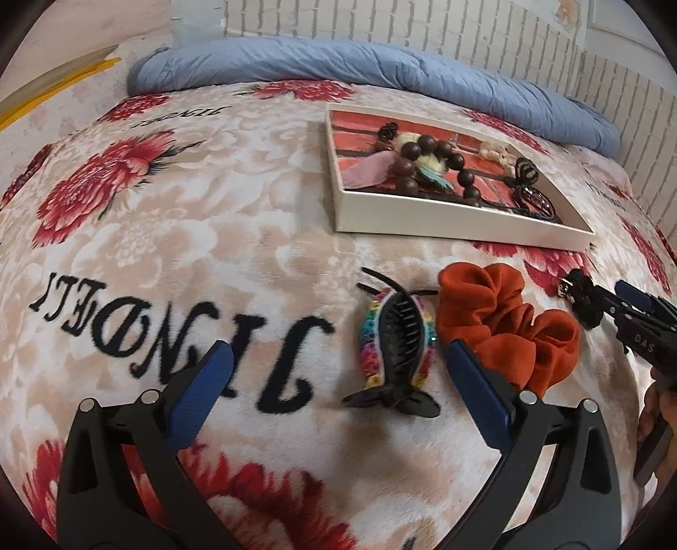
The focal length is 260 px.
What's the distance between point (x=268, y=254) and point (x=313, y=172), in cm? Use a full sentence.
Measured in 3D, the distance from point (x=268, y=254) to point (x=313, y=172) is 11.1cm.
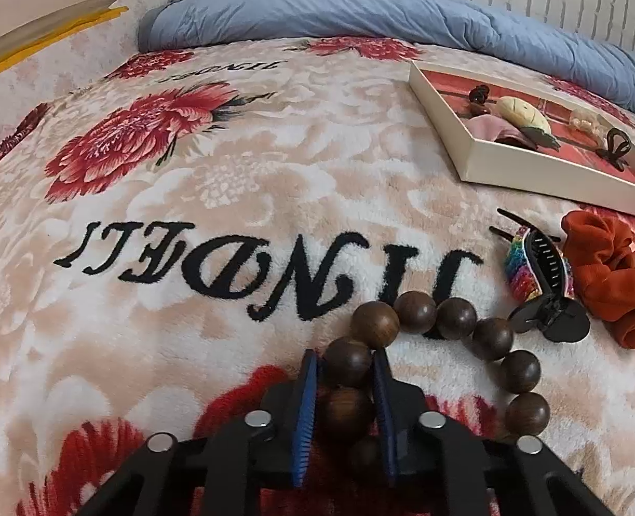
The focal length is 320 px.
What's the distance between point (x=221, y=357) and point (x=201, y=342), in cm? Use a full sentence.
Measured in 3D, the distance from point (x=221, y=357) to point (x=201, y=342) is 1.3cm.
